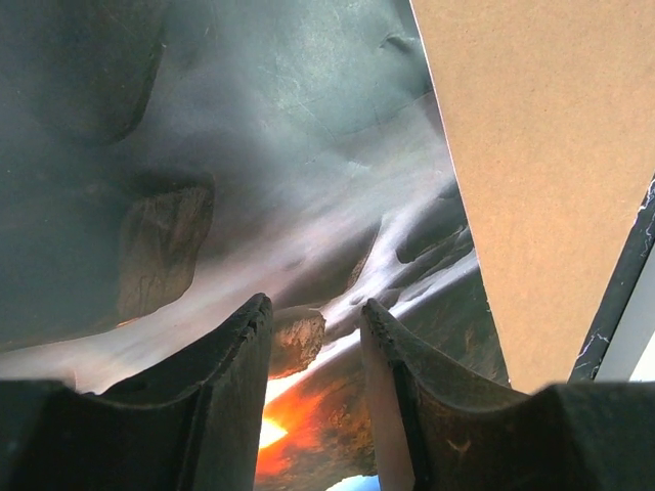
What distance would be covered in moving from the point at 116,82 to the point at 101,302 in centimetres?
7.8

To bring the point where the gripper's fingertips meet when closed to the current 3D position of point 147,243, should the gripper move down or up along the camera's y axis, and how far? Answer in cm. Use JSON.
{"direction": "up", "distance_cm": 2.0}

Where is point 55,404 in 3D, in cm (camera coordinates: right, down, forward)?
(-2.1, 1.2, 3.3)

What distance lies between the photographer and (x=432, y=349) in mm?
99

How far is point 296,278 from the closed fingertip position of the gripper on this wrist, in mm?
38

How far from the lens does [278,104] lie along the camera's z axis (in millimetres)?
142

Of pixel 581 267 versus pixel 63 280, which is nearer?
pixel 63 280

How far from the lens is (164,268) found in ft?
0.523

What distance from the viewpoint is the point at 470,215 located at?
0.205m

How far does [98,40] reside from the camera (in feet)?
0.376

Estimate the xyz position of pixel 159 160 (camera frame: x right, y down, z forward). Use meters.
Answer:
(-0.053, -0.027, 0.137)

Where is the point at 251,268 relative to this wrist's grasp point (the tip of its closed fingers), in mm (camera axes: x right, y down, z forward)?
(-26, -10, 25)

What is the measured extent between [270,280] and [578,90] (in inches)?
6.02

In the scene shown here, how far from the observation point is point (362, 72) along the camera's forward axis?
0.146 meters

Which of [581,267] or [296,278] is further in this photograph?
[581,267]

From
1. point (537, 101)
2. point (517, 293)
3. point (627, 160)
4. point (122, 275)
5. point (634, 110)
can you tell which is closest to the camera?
point (122, 275)

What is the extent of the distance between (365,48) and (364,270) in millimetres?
93

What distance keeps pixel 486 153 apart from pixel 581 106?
5.0 cm

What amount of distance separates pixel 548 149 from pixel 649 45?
0.190 ft

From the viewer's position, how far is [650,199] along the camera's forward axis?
0.259 meters

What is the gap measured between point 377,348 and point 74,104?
0.342ft

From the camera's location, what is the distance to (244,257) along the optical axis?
170 millimetres

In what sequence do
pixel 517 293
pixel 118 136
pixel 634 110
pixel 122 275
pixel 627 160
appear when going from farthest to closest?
pixel 517 293 → pixel 627 160 → pixel 634 110 → pixel 122 275 → pixel 118 136

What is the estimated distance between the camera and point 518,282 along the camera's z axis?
0.253 metres

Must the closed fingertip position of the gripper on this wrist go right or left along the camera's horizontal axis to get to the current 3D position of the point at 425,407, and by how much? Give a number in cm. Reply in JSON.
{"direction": "right", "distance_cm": 1.8}

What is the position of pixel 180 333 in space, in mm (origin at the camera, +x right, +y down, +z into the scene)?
(-60, 36, 179)

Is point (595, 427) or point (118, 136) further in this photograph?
point (118, 136)
